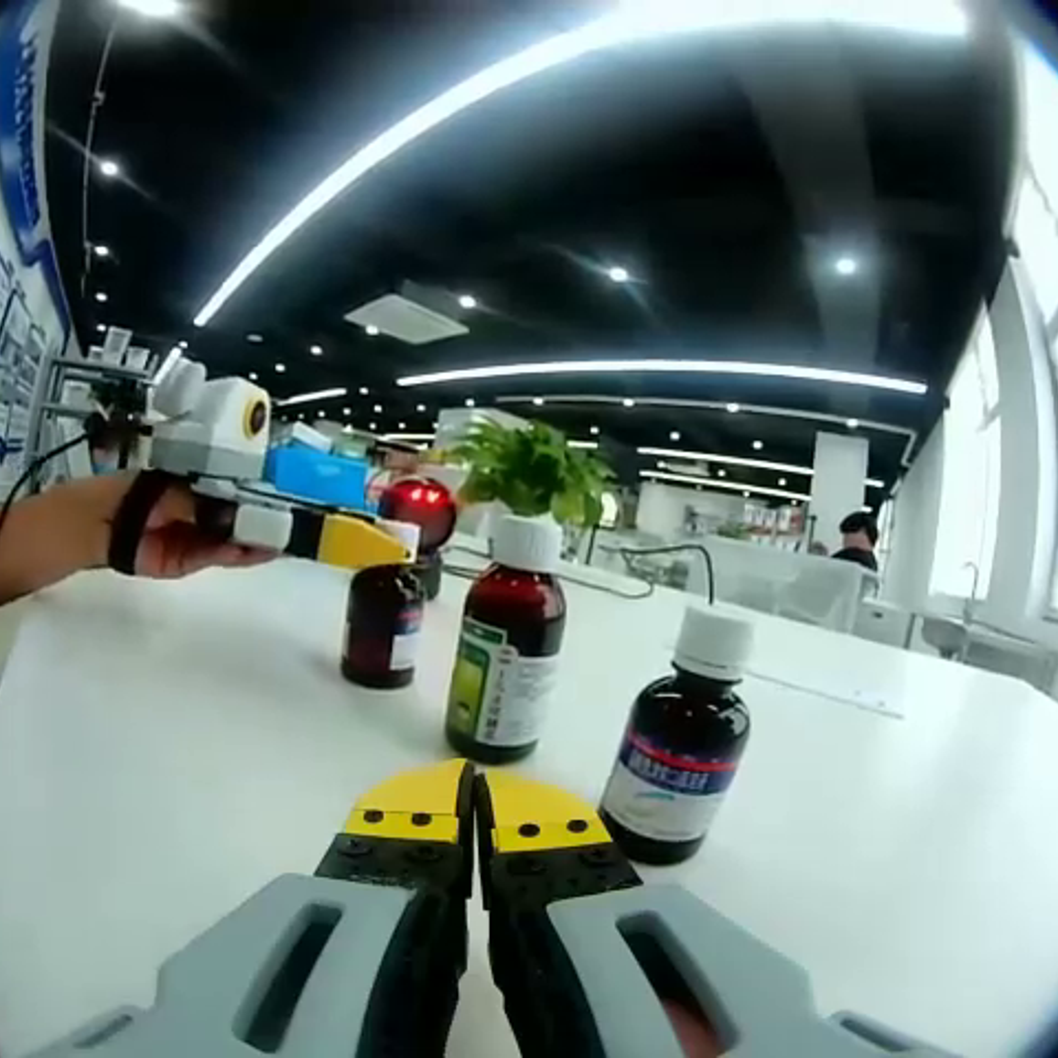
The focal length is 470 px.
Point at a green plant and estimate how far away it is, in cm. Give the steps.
Pixel: (530, 472)
Endpoints: (452, 450), (605, 487)
Span in pixels = sqrt((605 - 452)**2 + (487 - 450)**2) = 157 px
Real span ~ 33.0 cm
Distance from the camera = focal length * real span / span in pixels = 470 * 33.0 / 157 = 98.8 cm
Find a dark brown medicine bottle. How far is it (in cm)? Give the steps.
Pixel: (516, 607)
Endpoints: (462, 632), (557, 649)
Span in pixels = sqrt((557 - 462)**2 + (649 - 632)**2) = 97 px
Real span ~ 4.3 cm
Distance from the camera = focal length * real span / span in pixels = 470 * 4.3 / 97 = 20.8 cm
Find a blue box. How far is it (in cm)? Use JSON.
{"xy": [300, 472], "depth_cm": 69.9}
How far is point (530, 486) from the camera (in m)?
0.923
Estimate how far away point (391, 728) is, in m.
0.224
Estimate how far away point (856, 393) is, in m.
3.306
